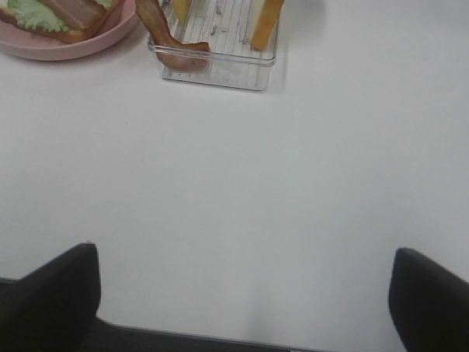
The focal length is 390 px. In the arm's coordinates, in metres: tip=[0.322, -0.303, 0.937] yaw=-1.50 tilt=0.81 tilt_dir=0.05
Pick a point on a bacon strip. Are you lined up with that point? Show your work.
Bacon strip: at (78, 15)
Going straight down, the gripper lands at: (237, 324)
Gap right in the image ≈ -0.178 m
Gap up in the image ≈ 0.321 m
Image right, in the arm's axes = (cos(yaw), sin(yaw)) = (cos(-1.50), sin(-1.50)) = (0.071, -0.997)
Image up, in the arm's axes = (-sin(yaw), cos(yaw)) = (0.997, 0.071)
Move = gap right × image right + gap up × image up = -0.178 × (0.071, -0.997) + 0.321 × (0.997, 0.071) = (0.307, 0.200) m
Goal = tip + move = (0.322, -0.303) + (0.307, 0.200) = (0.629, -0.103) m
Distance to move = √(0.307² + 0.200²) = 0.366 m
Lined up (within 0.02 m)? 0.366 ≥ 0.02, so no
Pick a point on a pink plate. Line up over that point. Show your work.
Pink plate: at (19, 43)
Going straight down, the gripper lands at: (237, 324)
Gap right in the image ≈ -0.245 m
Gap up in the image ≈ 0.297 m
Image right, in the arm's axes = (cos(yaw), sin(yaw)) = (cos(-1.50), sin(-1.50)) = (0.071, -0.997)
Image up, in the arm's axes = (-sin(yaw), cos(yaw)) = (0.997, 0.071)
Move = gap right × image right + gap up × image up = -0.245 × (0.071, -0.997) + 0.297 × (0.997, 0.071) = (0.279, 0.265) m
Goal = tip + move = (0.322, -0.303) + (0.279, 0.265) = (0.601, -0.038) m
Distance to move = √(0.279² + 0.265²) = 0.385 m
Lined up before moving (within 0.02 m)? 0.385 ≥ 0.02, so no
